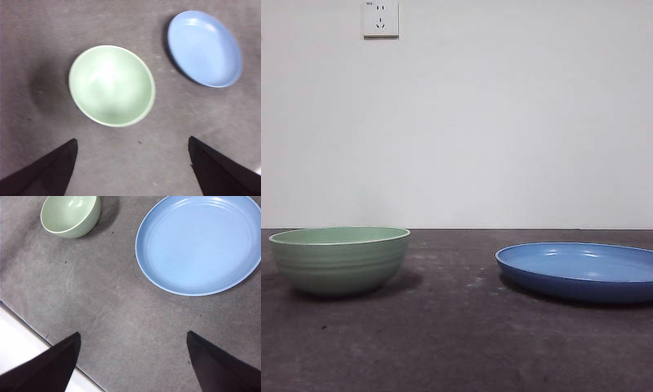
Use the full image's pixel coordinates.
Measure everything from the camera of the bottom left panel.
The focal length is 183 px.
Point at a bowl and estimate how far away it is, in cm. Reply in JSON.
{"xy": [71, 215], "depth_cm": 44.2}
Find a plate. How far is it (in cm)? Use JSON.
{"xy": [198, 242], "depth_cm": 31.2}
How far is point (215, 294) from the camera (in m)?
0.283
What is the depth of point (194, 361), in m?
0.110
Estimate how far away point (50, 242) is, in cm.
43.6
